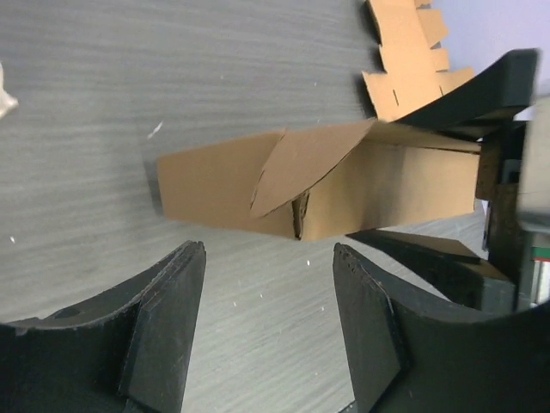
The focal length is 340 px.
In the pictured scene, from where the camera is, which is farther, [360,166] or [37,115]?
[37,115]

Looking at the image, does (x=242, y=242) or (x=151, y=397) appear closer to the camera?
(x=151, y=397)

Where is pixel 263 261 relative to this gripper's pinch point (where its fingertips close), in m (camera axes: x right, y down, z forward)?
(-0.011, 0.044, 0.247)

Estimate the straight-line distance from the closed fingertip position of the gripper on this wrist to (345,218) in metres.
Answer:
0.076

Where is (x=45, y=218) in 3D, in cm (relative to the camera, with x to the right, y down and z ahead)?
(-19.5, 0.9, 28.3)

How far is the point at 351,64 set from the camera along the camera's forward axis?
55.3 cm

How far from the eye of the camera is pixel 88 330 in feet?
0.185

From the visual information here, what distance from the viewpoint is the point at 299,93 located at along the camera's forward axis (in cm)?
47.5

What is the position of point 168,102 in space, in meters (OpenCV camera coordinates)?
(-0.115, -0.114, 0.363)

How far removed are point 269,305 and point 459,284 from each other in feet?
0.872

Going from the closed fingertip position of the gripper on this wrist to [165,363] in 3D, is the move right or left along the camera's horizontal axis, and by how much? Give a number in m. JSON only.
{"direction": "left", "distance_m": 0.028}

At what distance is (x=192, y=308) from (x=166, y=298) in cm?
3.5

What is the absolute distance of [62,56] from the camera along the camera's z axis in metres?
0.310

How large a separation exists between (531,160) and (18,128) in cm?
35.0

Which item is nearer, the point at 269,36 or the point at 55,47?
the point at 55,47

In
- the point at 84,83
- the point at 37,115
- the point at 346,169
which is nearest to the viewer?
the point at 346,169

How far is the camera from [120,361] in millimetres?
68

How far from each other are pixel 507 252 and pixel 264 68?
38.2 cm

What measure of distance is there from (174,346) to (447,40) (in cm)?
91.4

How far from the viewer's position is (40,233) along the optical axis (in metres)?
0.279

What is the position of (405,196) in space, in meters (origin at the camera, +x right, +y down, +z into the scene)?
(0.096, -0.009, 0.249)

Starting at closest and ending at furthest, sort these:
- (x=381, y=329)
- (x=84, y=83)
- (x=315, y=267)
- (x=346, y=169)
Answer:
(x=381, y=329) < (x=346, y=169) < (x=84, y=83) < (x=315, y=267)

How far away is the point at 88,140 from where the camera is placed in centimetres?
31.1

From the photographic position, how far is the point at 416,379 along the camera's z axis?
0.067 m

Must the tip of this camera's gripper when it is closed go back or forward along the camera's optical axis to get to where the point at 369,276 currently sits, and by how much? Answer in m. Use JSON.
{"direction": "back", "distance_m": 0.049}

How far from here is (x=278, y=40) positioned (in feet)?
1.543

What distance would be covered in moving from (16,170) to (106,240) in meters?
0.091
